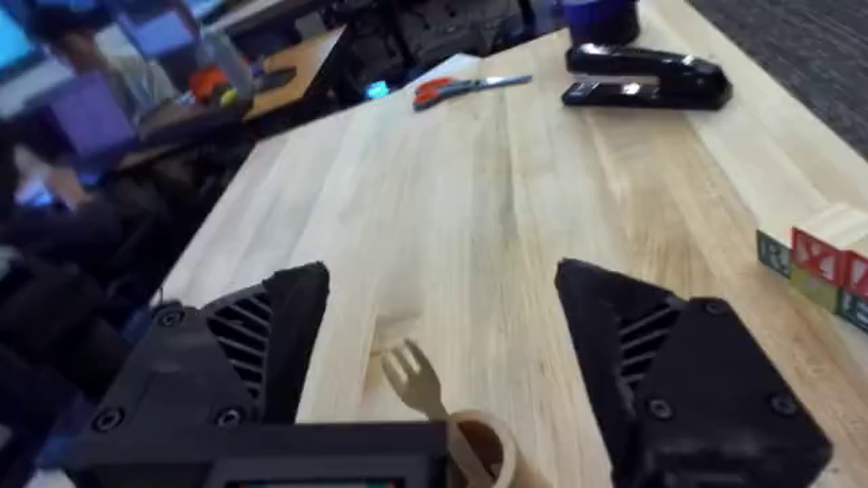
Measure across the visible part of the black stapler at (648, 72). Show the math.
Physical size ≈ 5.8 cm
Edges: (647, 107), (649, 50)
Size in the image = √((649 - 647)² + (107 - 50)²) = 57 px
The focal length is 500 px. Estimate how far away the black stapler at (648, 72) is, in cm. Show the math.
Depth = focal length · physical size / size in the image = 500 · 5.8 / 57 = 50.9 cm
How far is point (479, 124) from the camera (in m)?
0.665
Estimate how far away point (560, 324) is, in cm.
37.0
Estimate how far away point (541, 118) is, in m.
0.613
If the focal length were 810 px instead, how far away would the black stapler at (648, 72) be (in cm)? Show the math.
Depth = focal length · physical size / size in the image = 810 · 5.8 / 57 = 82.4 cm
